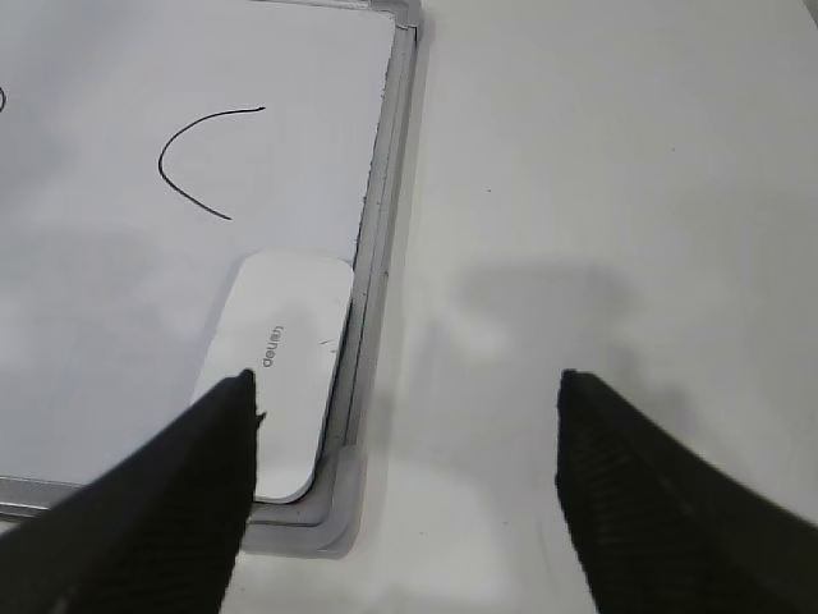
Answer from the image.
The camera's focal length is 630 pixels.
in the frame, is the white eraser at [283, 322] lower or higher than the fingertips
In the frame, the white eraser at [283, 322] appears higher than the fingertips.
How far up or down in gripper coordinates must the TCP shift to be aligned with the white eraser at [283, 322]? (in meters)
The TCP, moving up or down in gripper coordinates to center on the white eraser at [283, 322], needs to go 0.079 m down.
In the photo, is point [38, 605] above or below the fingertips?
Point [38, 605] appears below the fingertips in the photo.
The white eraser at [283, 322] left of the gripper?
yes
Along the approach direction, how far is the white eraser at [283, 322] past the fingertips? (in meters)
Counting only the direction the gripper points, the white eraser at [283, 322] is ahead of the jaw tips by 0.188 m.
